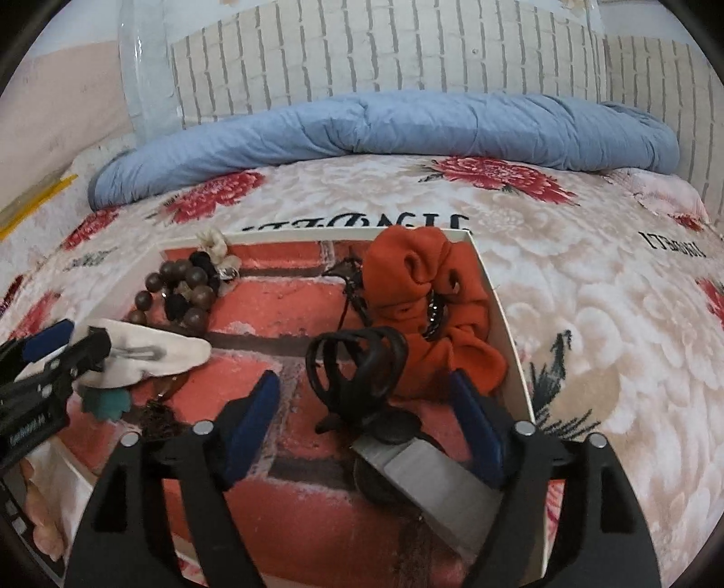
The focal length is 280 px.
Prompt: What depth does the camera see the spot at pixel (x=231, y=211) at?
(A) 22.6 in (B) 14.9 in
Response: (B)

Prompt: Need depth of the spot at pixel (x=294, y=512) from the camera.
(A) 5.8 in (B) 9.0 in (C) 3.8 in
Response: (C)

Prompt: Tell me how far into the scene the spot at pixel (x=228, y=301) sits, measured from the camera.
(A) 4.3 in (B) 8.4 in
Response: (B)

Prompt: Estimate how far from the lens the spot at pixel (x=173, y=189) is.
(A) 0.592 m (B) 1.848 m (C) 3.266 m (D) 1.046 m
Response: (A)

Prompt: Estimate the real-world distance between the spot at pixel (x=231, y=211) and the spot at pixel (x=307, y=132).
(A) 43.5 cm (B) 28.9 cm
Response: (B)

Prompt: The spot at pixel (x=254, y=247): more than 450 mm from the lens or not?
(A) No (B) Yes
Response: (A)

